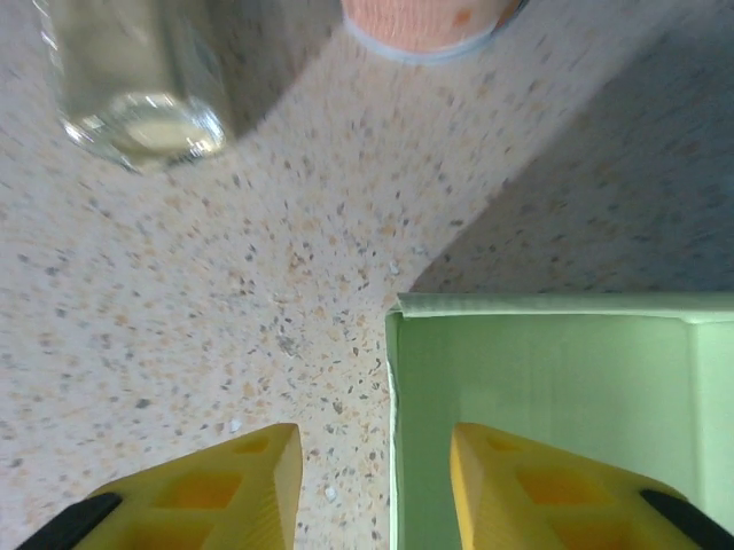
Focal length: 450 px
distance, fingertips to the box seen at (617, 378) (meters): 0.10
